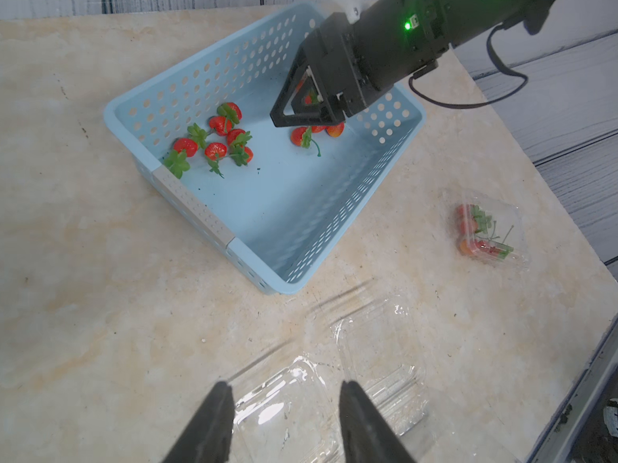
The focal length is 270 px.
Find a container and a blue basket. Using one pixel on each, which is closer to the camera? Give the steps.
Container: pixel (485, 219), depth ≈ 39.6 cm
Blue basket: pixel (274, 214), depth ≈ 31.2 cm
Depths: 31.2 < 39.6
Closer: blue basket
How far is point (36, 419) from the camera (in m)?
0.203
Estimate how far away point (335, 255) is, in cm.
32.1
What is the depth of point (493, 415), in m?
0.319
